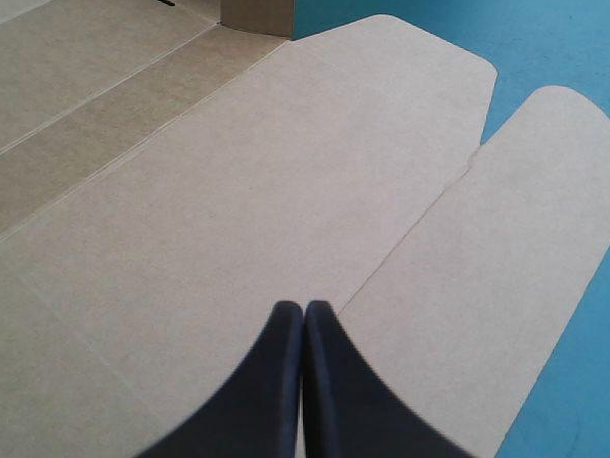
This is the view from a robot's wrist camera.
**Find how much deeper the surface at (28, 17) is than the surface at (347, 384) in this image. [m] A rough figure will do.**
0.40

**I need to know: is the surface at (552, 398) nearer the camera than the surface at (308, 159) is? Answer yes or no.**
Yes.

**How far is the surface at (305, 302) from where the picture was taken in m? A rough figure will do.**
0.29

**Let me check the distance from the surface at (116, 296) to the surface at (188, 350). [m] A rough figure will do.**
0.06

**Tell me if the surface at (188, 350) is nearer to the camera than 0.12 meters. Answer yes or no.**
No.

